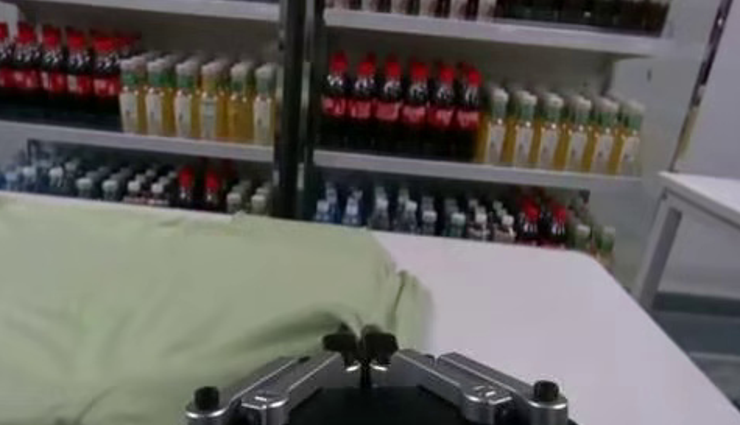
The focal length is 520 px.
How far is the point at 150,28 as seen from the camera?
1564 mm

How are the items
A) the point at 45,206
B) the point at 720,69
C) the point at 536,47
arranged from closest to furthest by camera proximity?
1. the point at 45,206
2. the point at 536,47
3. the point at 720,69

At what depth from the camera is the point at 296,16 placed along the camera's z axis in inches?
47.27

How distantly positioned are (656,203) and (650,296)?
0.776 ft

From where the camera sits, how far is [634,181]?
4.531 ft

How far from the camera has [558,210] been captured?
4.754 feet

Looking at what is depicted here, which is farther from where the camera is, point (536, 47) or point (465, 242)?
point (536, 47)

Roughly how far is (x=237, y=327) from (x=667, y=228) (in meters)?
1.128

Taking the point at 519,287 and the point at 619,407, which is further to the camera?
the point at 519,287

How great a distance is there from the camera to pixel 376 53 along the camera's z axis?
1.567 metres

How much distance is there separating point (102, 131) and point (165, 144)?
173 mm

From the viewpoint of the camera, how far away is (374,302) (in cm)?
50.4

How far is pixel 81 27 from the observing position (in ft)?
5.145

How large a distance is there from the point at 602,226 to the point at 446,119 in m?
0.545

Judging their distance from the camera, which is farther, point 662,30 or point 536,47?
point 536,47

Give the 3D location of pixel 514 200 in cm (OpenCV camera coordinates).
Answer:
(42.9, -3.6, 155.8)

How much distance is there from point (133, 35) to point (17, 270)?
1.225m

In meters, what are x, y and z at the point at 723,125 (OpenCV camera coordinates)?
(1.296, -0.318, 1.954)

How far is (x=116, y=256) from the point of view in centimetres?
54.7

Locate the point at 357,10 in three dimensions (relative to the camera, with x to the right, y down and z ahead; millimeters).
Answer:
(-33, -512, 1326)

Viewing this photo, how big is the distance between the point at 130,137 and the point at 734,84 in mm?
2038

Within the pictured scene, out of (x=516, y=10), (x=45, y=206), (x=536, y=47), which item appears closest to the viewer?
(x=45, y=206)

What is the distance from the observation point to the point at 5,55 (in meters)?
1.322
